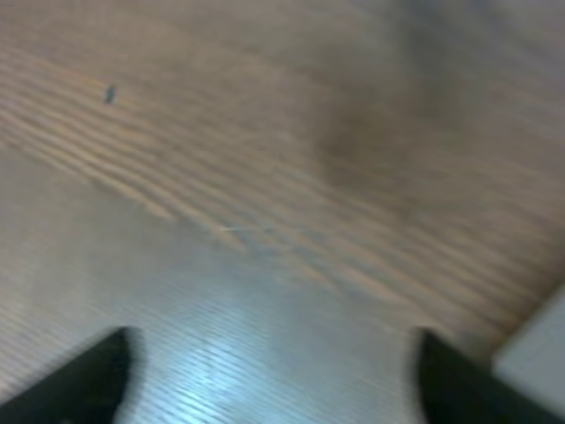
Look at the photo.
What distance is the surface at x=523, y=77 from the camera at?
A) 20.8 inches B) 68.7 inches C) 37.8 inches D) 11.5 inches
Answer: D
Tell me which of the surface at x=84, y=396 and the surface at x=145, y=132 is more distant from the lens.
A) the surface at x=145, y=132 B) the surface at x=84, y=396
Answer: A
What's the range from the camera to the surface at x=545, y=171?
A) 11.2 inches B) 21.6 inches
Answer: A
Judging from the image, how far is the surface at x=429, y=30 from the surface at x=94, y=194?
A) 11.5 inches B) 47.0 inches C) 23.3 inches D) 94.9 inches
Answer: A
Estimate the distance that separates the surface at x=84, y=396 and the surface at x=138, y=45.
A) 40.2 inches B) 11.8 inches C) 21.8 inches D) 74.2 inches
Answer: B
Report the point-to-point distance between the surface at x=145, y=132 and the surface at x=523, y=77.
A) 3.4 inches B) 6.3 inches C) 11.6 inches
Answer: C
How far back from the lens is the surface at x=429, y=30?
A) 5.4 inches B) 11.7 inches
Answer: B
